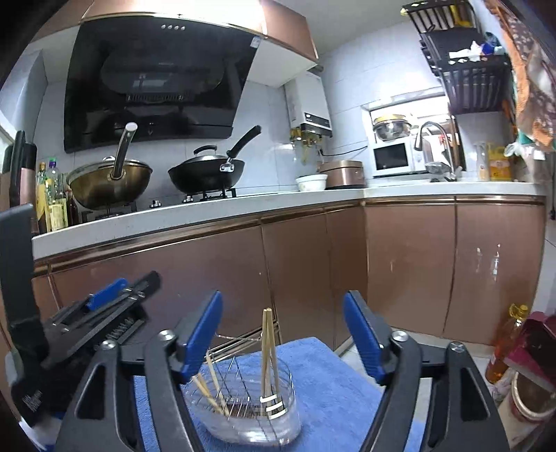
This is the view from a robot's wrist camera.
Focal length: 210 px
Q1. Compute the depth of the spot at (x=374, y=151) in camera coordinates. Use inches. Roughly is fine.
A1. About 54 inches

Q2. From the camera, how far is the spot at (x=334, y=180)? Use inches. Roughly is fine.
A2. About 53 inches

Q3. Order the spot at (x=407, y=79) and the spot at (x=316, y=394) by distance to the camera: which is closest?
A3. The spot at (x=316, y=394)

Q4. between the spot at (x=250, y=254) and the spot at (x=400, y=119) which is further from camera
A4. The spot at (x=400, y=119)

